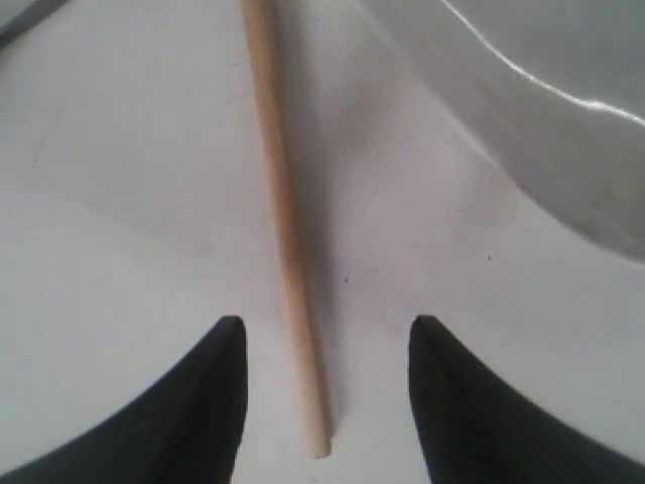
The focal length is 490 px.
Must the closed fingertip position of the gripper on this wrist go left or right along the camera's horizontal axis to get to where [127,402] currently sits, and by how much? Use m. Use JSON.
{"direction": "left", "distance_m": 0.033}

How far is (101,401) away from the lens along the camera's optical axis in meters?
0.150

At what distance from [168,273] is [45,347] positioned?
44 mm

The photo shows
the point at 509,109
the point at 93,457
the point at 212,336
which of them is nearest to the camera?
the point at 93,457

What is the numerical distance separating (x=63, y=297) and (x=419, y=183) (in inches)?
4.31

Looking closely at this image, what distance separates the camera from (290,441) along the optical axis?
5.85 inches

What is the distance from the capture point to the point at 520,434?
7.1 centimetres

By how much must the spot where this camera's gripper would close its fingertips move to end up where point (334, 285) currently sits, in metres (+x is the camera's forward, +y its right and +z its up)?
(0.024, 0.002, 0.013)

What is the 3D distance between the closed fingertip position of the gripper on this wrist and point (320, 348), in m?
0.027

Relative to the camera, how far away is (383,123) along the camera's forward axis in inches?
5.47

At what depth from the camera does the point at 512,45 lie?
13.5cm

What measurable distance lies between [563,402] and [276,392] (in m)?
0.083

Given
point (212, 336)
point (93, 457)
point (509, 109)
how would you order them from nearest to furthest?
1. point (93, 457)
2. point (212, 336)
3. point (509, 109)

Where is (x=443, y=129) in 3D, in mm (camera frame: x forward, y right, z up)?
(138, 34, 25)

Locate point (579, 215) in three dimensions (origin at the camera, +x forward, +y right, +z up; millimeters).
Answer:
(138, 71, 1)

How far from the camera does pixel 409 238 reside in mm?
141

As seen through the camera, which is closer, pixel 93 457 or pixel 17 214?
pixel 93 457

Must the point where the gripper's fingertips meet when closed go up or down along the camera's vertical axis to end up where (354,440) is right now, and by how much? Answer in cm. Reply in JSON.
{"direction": "down", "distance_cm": 3.3}

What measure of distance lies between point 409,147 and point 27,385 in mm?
134

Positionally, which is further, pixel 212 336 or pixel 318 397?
pixel 318 397

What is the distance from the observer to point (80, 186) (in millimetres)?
145

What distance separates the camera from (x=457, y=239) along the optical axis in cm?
14.1

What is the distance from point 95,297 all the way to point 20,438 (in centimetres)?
5.1

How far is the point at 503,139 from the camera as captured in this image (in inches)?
5.41

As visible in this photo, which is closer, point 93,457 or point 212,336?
point 93,457

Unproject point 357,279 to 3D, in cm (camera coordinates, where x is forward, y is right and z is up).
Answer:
(14.3, 1.1, -1.7)

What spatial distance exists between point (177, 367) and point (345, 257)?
6.4 cm
